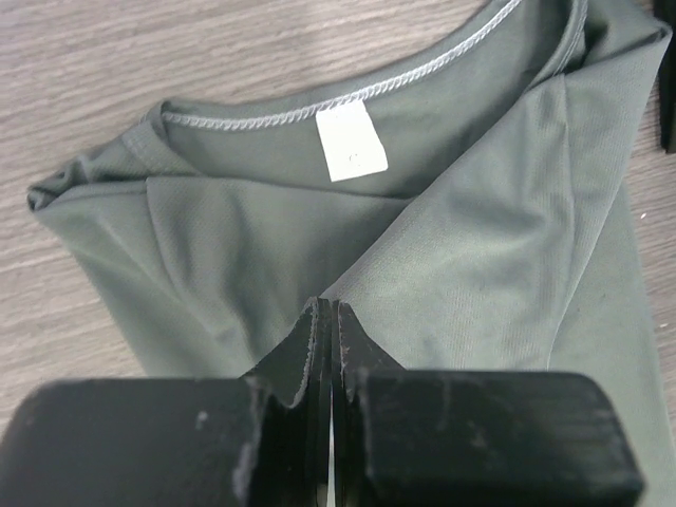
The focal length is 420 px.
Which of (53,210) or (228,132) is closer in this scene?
(53,210)

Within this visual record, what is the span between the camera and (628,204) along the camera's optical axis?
203 millimetres

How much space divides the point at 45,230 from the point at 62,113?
4.9 cm

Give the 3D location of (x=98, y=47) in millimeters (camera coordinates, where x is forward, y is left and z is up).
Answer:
(161, 95, 82)

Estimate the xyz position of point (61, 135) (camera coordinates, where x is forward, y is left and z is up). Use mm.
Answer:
(166, 113, 49)

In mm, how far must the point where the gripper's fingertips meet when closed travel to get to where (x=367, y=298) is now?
35

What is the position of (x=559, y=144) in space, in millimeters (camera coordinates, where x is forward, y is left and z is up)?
(180, -96, 49)

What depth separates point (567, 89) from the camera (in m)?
0.176

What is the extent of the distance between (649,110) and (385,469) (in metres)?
0.235

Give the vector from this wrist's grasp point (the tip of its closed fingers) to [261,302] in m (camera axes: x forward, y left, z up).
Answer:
(0.036, 0.031, -0.003)

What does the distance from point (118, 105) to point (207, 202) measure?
0.174 ft

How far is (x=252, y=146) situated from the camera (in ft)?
0.577

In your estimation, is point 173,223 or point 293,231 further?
point 293,231

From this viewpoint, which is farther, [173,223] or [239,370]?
[239,370]

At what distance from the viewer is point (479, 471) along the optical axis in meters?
0.030

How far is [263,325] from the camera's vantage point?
18.7 centimetres

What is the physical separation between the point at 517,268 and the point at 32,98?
0.218m

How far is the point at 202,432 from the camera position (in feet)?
0.102

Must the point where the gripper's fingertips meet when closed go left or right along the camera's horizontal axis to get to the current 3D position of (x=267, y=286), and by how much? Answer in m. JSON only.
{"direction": "left", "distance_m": 0.029}

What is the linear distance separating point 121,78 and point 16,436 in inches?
6.70

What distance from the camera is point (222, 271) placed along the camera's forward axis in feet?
0.579

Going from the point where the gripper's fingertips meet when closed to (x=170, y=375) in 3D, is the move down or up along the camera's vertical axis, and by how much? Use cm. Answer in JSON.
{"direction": "down", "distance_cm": 3.6}

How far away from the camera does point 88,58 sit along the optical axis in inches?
6.36

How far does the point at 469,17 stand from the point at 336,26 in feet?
0.190

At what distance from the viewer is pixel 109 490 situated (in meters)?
0.029
